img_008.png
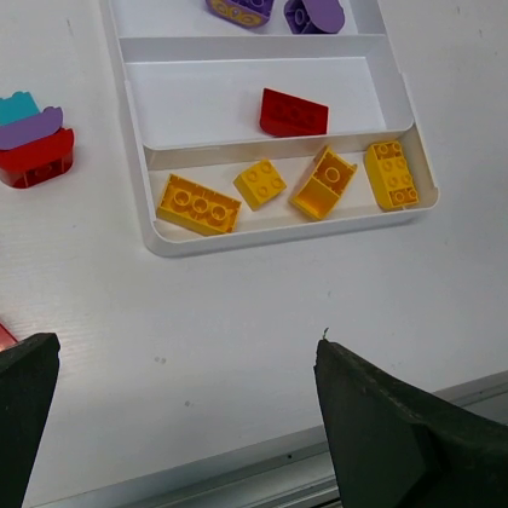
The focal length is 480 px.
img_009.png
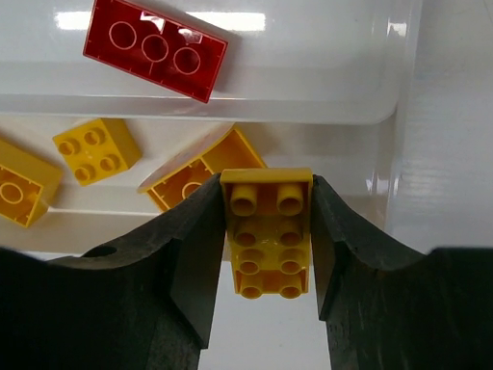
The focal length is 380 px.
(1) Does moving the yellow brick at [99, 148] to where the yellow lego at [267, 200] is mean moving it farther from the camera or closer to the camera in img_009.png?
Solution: closer
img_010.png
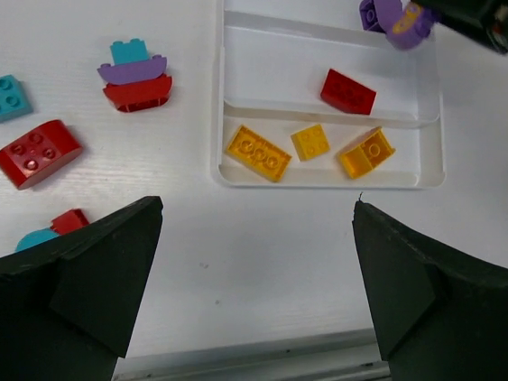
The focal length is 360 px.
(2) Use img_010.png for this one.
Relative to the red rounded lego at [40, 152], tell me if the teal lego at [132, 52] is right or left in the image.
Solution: right
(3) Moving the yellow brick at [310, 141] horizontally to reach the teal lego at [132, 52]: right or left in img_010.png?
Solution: left
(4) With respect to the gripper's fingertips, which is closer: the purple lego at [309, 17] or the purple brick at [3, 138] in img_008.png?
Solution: purple brick
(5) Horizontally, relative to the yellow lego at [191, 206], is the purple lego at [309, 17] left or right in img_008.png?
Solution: right
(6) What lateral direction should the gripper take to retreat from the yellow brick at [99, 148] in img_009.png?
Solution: right
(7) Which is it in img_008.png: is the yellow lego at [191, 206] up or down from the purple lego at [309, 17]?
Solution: down
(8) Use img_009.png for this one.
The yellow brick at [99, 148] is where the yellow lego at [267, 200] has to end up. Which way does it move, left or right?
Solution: left
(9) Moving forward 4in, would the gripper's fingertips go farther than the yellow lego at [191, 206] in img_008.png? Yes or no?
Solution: No.
